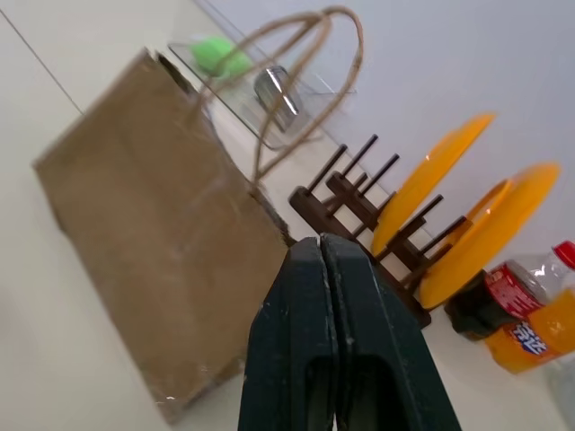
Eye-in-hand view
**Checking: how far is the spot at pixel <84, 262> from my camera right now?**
about 23.8 centimetres

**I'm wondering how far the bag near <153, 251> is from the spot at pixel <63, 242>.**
about 7.5 centimetres

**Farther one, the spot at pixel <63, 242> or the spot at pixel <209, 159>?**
the spot at pixel <63, 242>

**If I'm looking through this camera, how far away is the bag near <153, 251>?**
about 21.9 centimetres

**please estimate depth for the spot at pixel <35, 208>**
about 24.8 centimetres

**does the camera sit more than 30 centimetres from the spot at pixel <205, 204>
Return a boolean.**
false

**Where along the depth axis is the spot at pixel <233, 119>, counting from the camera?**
about 47.5 centimetres

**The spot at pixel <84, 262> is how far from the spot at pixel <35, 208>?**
about 5.6 centimetres

